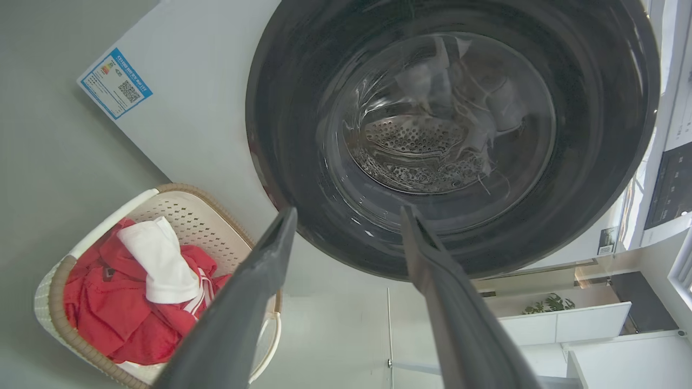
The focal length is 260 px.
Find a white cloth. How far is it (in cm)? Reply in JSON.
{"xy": [147, 238], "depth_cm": 37.1}
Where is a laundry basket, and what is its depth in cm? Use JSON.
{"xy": [207, 228], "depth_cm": 44.7}
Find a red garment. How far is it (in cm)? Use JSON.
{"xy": [133, 328], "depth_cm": 33.9}
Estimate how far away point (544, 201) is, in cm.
34.8
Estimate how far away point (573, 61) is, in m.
0.242
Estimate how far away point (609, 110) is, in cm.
24.9
